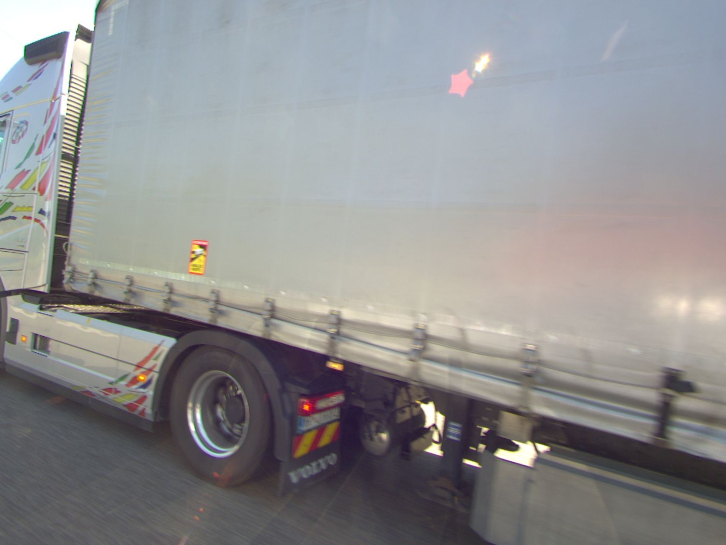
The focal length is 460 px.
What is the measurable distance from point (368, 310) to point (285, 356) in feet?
3.12

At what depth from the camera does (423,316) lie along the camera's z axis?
95.6 inches

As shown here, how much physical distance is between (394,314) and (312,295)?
58 cm

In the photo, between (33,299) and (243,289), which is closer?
(243,289)

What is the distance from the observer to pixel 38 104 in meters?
4.84

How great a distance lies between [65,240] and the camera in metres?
4.26

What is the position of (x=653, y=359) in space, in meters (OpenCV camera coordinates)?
(1.20, 0.35, 1.98)

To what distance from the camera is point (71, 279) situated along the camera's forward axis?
4.16 metres

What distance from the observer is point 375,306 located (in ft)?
8.58

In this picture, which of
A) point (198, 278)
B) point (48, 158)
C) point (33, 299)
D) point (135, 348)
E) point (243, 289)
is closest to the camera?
point (243, 289)

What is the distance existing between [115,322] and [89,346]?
0.32 m

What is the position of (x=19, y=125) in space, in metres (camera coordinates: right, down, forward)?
(-3.90, -1.60, 5.02)

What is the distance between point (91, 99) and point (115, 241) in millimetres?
1497

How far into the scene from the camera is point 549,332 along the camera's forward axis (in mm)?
2175

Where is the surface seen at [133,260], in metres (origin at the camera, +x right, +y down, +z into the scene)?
(-1.90, -0.09, 3.68)

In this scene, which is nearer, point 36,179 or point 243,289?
point 243,289

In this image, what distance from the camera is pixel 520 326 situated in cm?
221

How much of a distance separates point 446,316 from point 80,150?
3.99 metres

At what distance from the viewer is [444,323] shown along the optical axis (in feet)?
7.77

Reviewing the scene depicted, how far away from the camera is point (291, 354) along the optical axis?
378cm

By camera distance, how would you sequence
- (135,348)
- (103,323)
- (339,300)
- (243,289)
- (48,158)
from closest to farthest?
(339,300) < (243,289) < (135,348) < (103,323) < (48,158)

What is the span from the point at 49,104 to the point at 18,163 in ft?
3.18

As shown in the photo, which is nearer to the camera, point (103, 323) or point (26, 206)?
point (103, 323)
